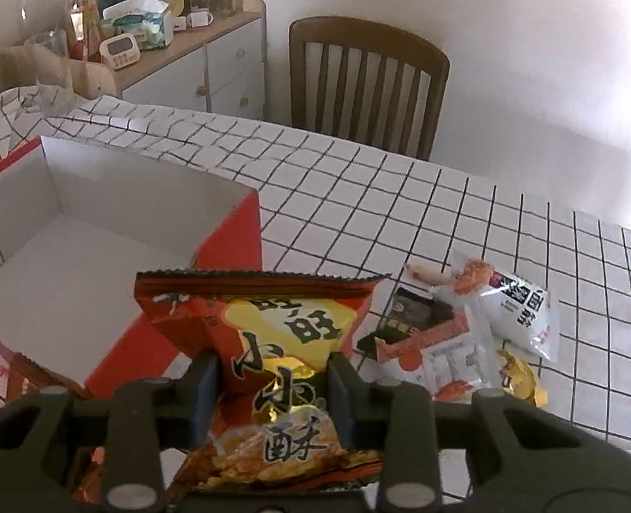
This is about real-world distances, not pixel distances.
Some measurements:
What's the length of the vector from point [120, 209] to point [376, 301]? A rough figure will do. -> 26 centimetres
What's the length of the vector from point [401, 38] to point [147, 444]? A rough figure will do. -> 110 centimetres
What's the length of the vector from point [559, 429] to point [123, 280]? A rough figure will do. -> 41 centimetres
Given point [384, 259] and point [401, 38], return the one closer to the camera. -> point [384, 259]
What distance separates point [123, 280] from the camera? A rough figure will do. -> 42 centimetres
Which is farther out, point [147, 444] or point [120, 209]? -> point [120, 209]
